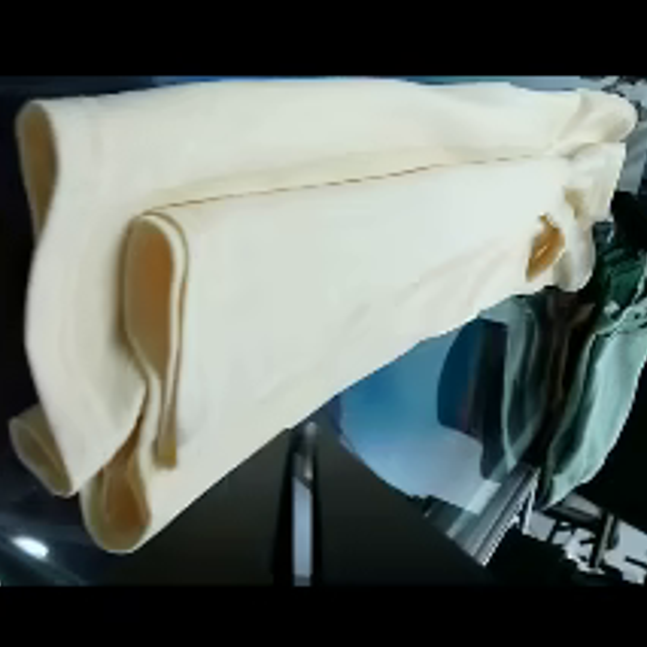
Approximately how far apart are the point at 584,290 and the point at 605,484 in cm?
102.5

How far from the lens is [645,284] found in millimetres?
1061

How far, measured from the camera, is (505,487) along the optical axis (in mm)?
931

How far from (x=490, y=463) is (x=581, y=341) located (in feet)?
0.767

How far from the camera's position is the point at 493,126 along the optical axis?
0.432 meters

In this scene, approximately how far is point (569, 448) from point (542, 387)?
0.129 m

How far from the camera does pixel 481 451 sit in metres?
0.796

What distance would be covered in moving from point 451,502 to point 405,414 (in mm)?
230

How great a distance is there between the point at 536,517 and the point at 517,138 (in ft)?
2.572

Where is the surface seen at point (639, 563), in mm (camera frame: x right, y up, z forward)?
(1401, -1067, 3261)

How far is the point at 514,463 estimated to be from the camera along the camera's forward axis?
943 mm

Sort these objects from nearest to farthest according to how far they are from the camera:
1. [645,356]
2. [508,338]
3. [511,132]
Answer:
[511,132]
[508,338]
[645,356]

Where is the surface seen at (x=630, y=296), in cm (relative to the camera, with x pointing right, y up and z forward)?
(42.0, 3.7, 101.7)

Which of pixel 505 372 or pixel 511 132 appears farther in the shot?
pixel 505 372

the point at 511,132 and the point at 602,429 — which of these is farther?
the point at 602,429

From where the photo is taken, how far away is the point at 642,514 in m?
1.747

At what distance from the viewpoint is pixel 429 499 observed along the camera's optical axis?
2.231 ft

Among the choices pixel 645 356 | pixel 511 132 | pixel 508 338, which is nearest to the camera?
pixel 511 132

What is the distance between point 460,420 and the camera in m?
0.685

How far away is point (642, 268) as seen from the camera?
3.417 ft

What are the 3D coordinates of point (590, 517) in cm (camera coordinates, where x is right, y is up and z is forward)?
(115.7, -84.3, 317.8)

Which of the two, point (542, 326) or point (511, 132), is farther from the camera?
point (542, 326)

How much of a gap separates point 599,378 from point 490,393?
30.1 cm
